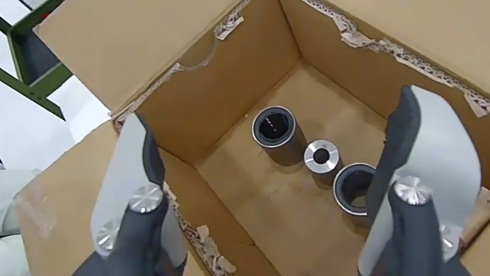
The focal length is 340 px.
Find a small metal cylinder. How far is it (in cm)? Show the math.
Pixel: (274, 129)
Opposite edges: (261, 146), (299, 127)
Size in the image = √((299 − 261)² + (146 − 127)²) = 42 px
Physical size ≈ 4.6 cm
Distance from the camera = focal length × physical size ÷ size in the image = 340 × 4.6 ÷ 42 = 37.2 cm
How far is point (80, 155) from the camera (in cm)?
32.6
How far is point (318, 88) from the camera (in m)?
0.463
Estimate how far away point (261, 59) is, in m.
0.434
